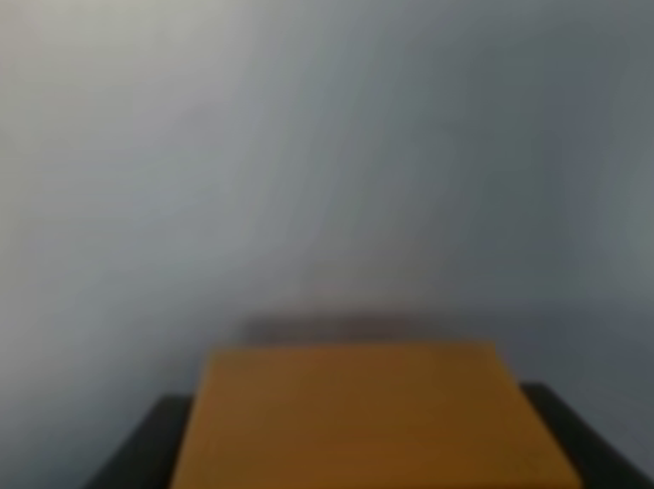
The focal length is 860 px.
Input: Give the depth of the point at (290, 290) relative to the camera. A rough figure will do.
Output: 14 centimetres
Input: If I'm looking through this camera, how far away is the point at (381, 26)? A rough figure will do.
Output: 13 centimetres
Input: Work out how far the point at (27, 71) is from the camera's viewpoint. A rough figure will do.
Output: 13 centimetres
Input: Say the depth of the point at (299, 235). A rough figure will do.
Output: 14 centimetres
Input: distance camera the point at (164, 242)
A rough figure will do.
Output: 14 centimetres
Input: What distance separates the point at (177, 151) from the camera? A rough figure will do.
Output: 13 centimetres
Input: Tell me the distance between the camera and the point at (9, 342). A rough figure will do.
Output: 14 centimetres
